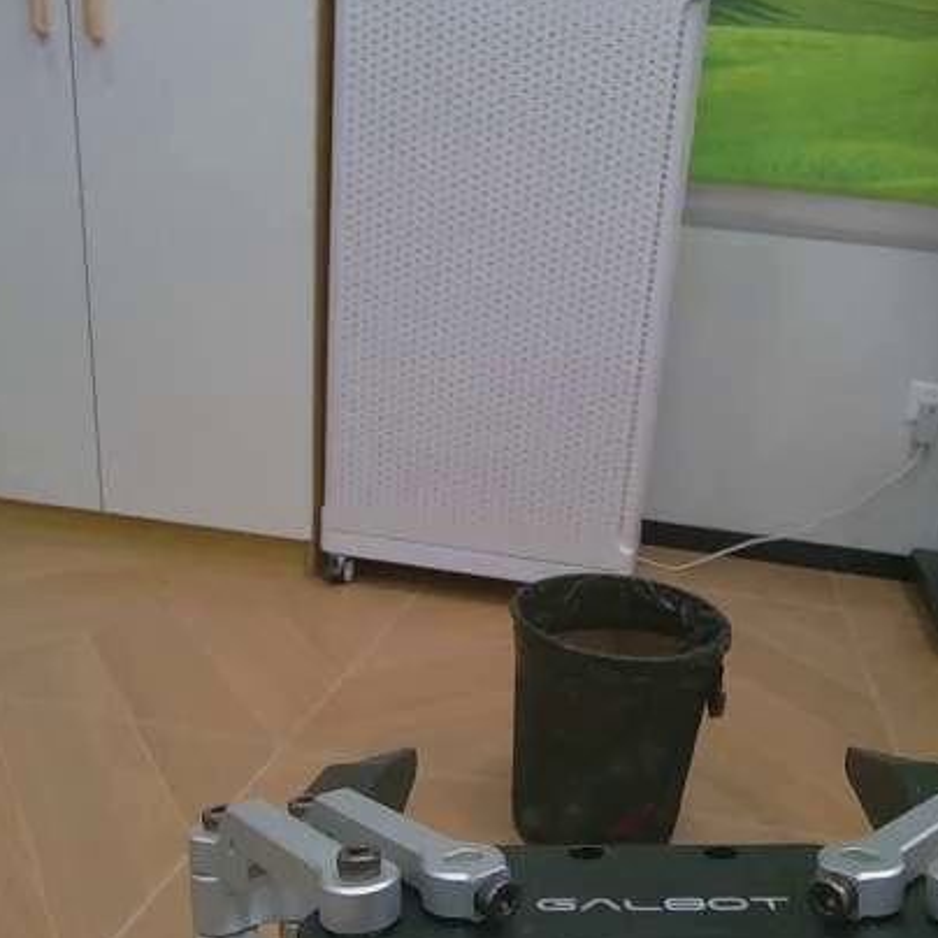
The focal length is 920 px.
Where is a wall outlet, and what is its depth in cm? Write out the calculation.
Position in the image: (925, 416)
Edges: (924, 447), (931, 383)
Size in the image = √((931 - 924)² + (447 - 383)²) = 64 px
Real size ≈ 13.3 cm
Depth = focal length × real size / size in the image = 920 × 13.3 / 64 = 191.2 cm
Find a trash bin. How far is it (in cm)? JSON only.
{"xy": [621, 723], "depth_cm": 89.4}
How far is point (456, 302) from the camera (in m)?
1.474
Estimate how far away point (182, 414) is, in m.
1.583
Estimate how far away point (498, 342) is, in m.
1.483
